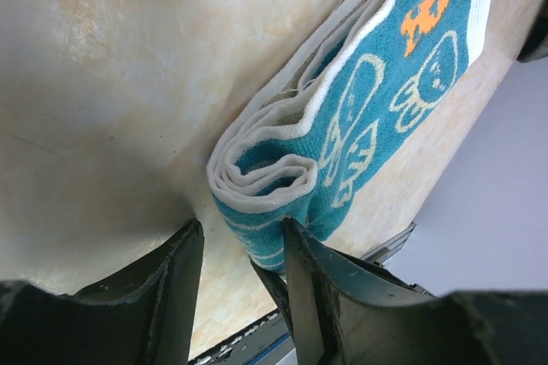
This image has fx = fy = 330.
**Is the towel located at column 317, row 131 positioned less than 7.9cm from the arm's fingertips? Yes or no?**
yes

